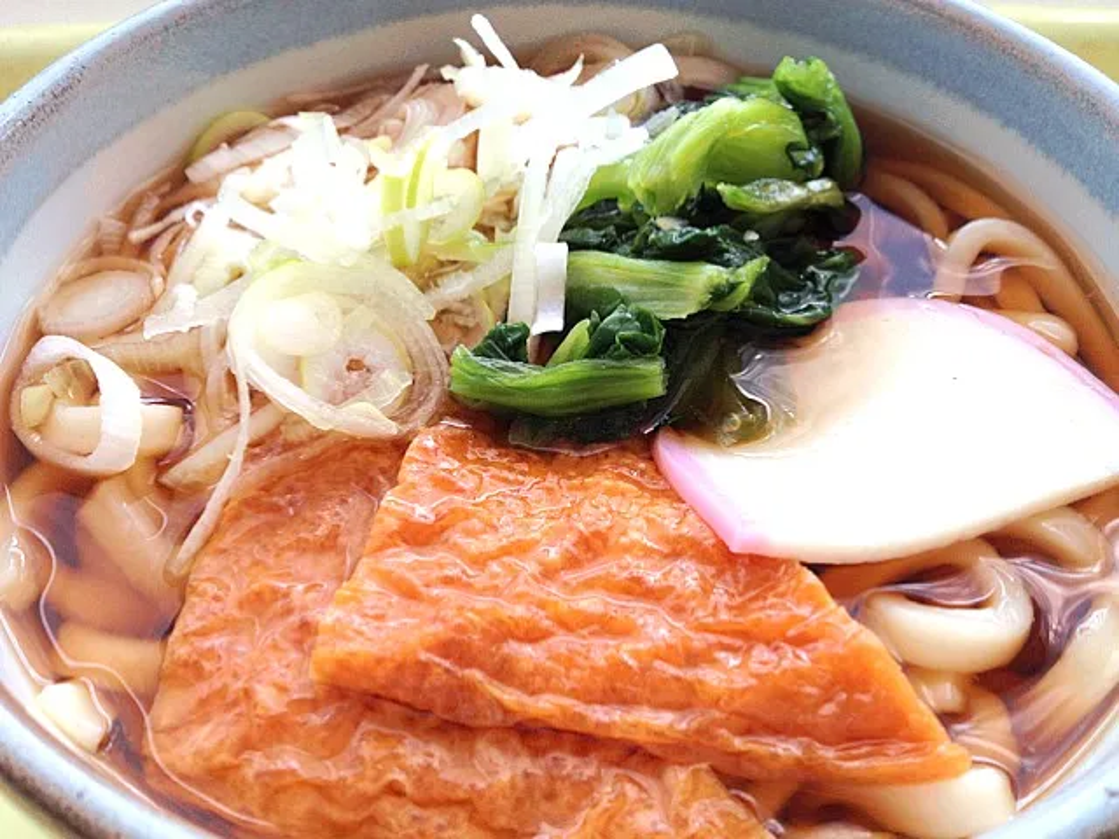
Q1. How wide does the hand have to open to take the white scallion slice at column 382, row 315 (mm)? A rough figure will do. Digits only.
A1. 24

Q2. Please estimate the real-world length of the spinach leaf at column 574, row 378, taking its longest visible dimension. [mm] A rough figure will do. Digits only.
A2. 28

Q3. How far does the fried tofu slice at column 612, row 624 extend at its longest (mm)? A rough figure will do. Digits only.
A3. 74

